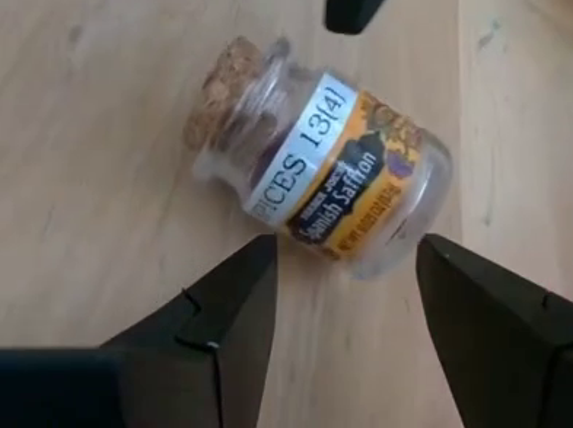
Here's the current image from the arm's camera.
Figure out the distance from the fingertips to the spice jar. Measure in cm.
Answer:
2.2 centimeters
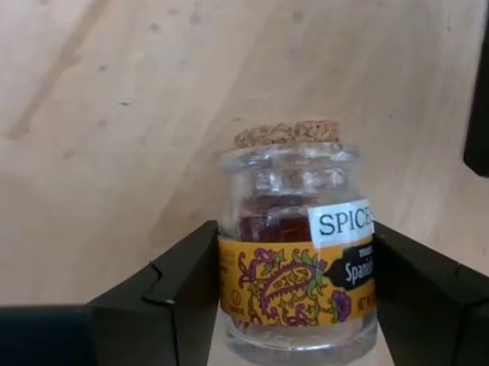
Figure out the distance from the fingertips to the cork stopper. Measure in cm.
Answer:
3.4 centimeters
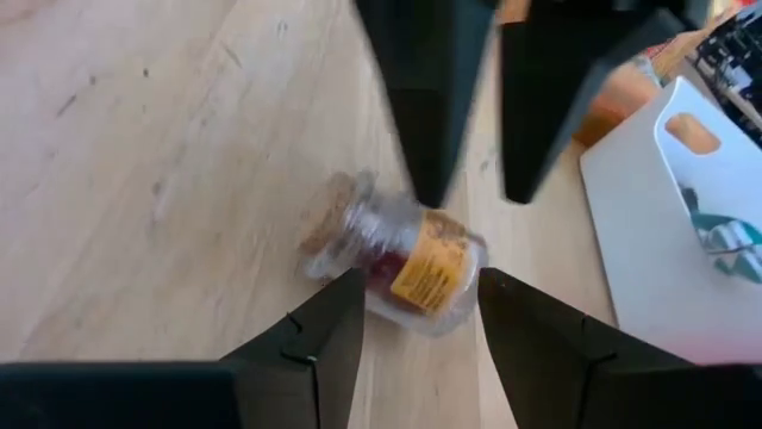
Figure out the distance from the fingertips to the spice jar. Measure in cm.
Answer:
2.0 centimeters
